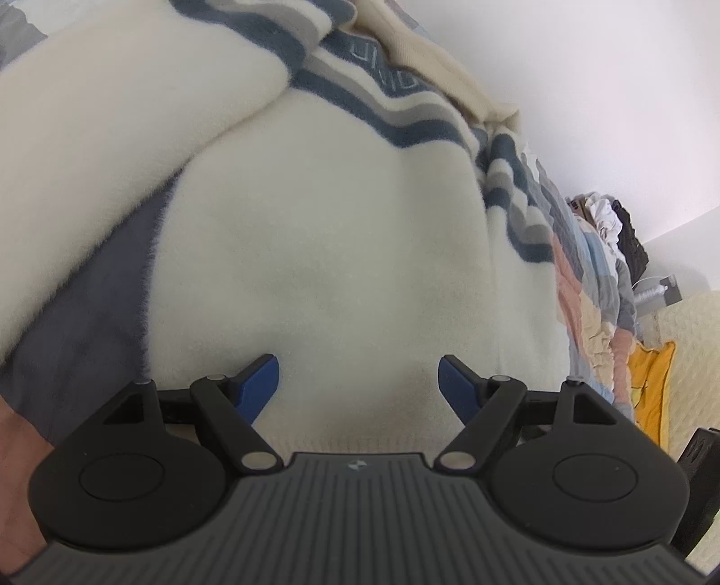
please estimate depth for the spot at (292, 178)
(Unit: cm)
From where the picture was taken, the spot at (292, 178) is about 18.2 cm away.
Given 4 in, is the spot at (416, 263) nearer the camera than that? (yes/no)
no
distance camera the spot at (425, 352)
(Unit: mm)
The spot at (425, 352) lies at roughly 186 mm from the camera.
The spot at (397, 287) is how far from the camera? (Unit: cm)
The camera is separated from the spot at (397, 287) by 20.2 cm.
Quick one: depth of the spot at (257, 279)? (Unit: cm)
The range from the camera to the spot at (257, 279) is 15.3 cm.
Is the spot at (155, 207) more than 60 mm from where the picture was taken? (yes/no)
yes
